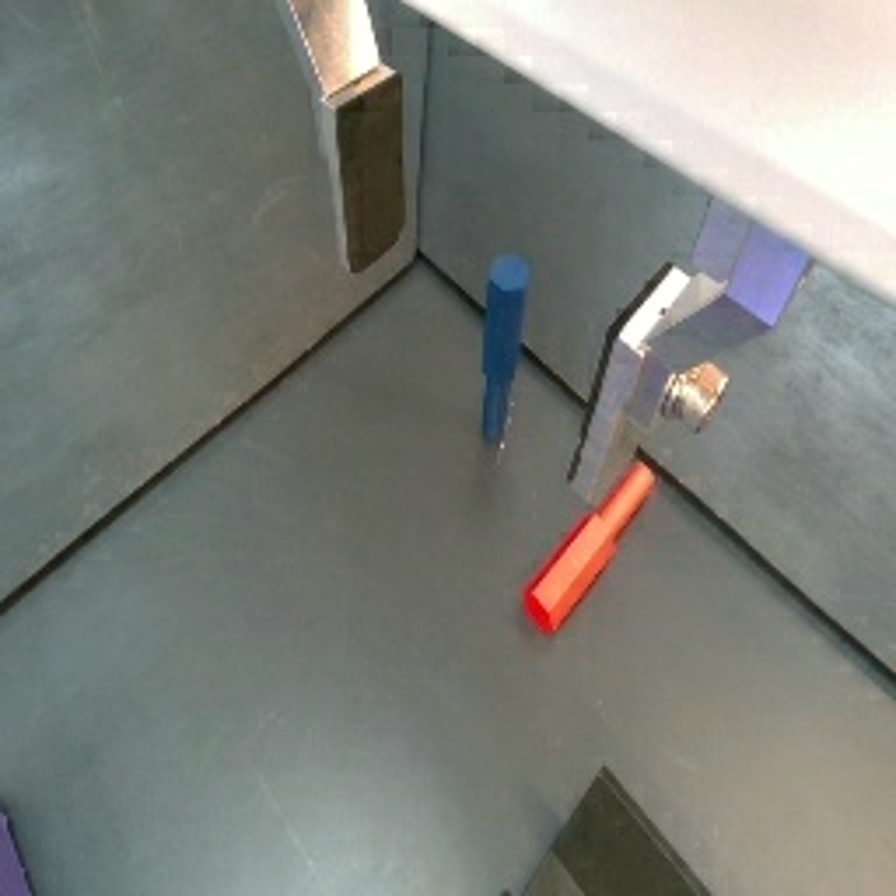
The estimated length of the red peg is 0.099 m.
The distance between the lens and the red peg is 0.302 m.
